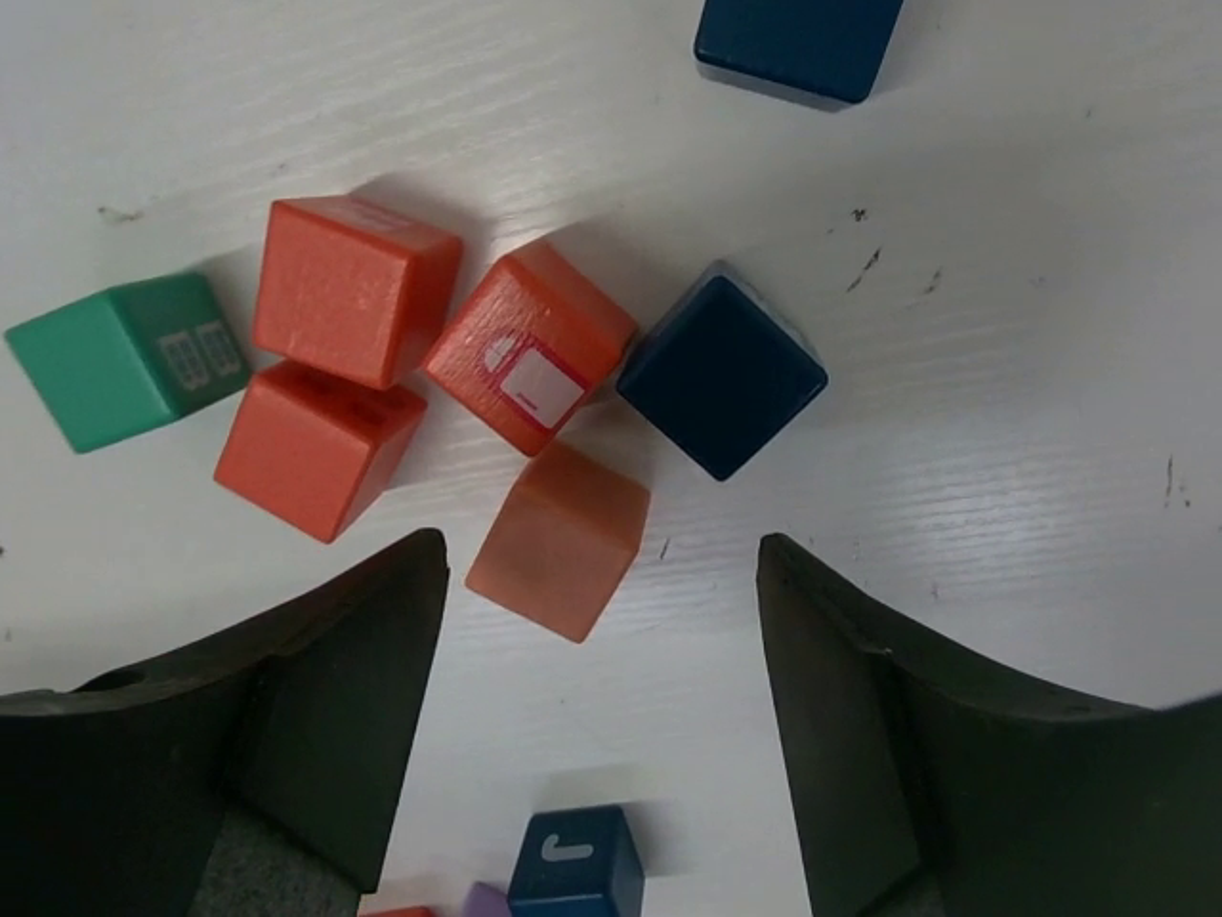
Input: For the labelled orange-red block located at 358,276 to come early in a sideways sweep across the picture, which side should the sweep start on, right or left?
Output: left
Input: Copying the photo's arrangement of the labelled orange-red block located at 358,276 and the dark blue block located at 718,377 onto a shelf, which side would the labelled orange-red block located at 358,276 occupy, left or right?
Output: left
